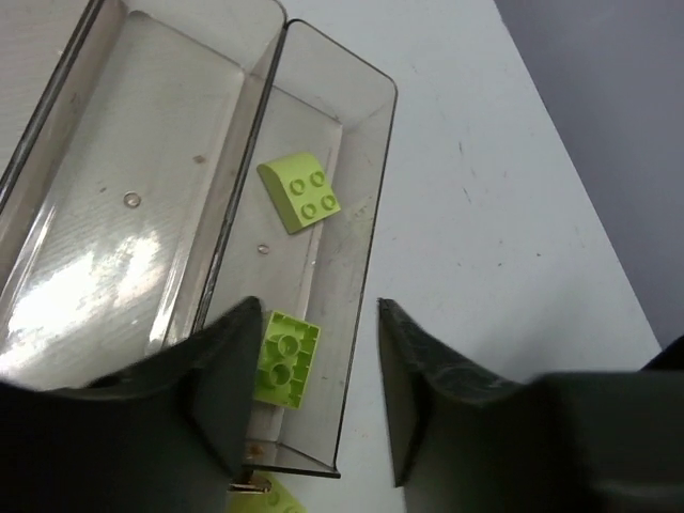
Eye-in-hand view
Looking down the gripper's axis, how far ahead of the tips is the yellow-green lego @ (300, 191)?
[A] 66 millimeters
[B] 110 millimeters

B

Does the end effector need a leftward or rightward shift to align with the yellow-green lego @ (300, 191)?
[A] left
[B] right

A

